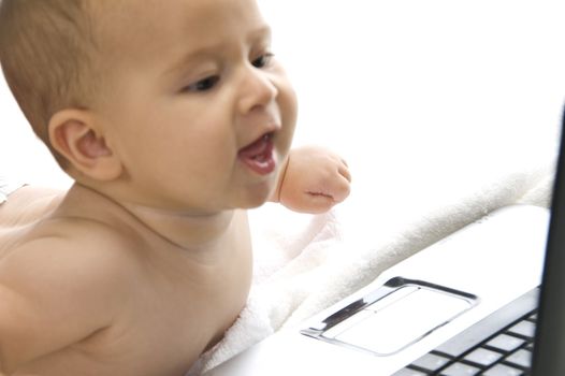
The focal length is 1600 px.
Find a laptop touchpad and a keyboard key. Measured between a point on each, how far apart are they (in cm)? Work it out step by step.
Laptop touchpad: at (396, 317), depth ≈ 73.3 cm
Keyboard key: at (483, 357), depth ≈ 66.1 cm
Difference in the image plane ≈ 3.3 cm
Depth difference = 73.3 − 66.1 = 7.2 cm
Total distance = √(difference in the image plane² + depth difference²) = √(3.3² + 7.2²) = 7.9 cm
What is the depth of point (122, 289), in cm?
71.9
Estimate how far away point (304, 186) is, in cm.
84.3
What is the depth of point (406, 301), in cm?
74.8
